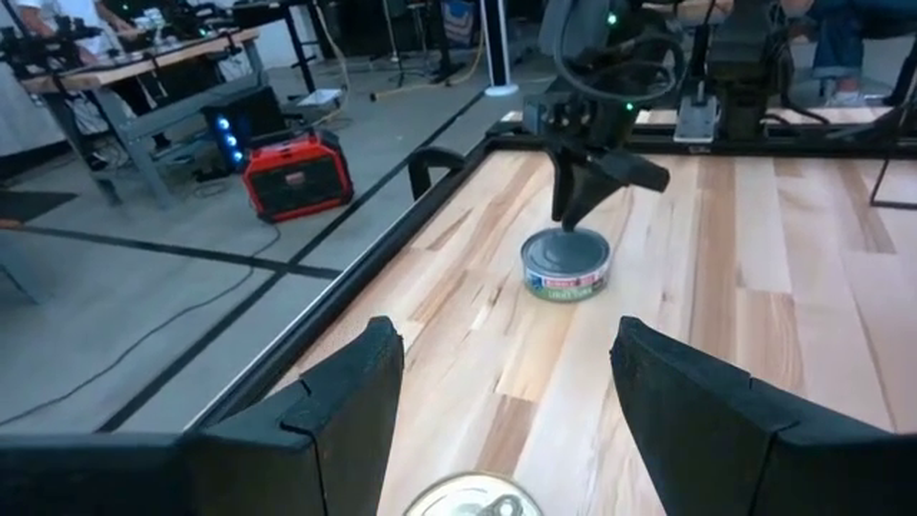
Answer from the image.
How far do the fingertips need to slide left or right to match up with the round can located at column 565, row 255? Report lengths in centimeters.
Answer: 9 cm right, approximately.
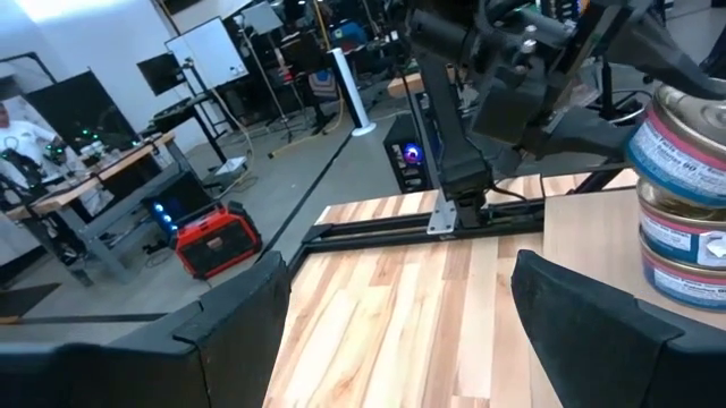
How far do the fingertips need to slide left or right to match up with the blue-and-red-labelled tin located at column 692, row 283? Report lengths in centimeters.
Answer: 22 cm right, approximately.
